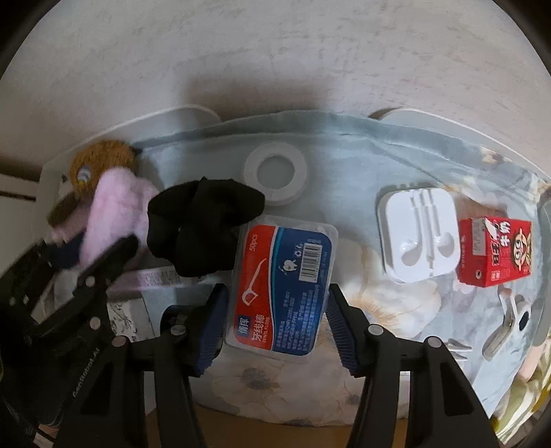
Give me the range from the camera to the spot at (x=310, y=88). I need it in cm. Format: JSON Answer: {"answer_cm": 11.0}
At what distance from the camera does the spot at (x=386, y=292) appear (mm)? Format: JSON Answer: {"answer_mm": 138}
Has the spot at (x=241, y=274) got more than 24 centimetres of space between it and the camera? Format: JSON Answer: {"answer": false}
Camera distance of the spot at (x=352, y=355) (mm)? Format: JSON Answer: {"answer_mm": 63}
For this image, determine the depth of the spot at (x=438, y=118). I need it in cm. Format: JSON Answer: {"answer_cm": 11.0}
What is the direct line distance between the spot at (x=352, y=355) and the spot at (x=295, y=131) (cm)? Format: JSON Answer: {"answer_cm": 15.5}
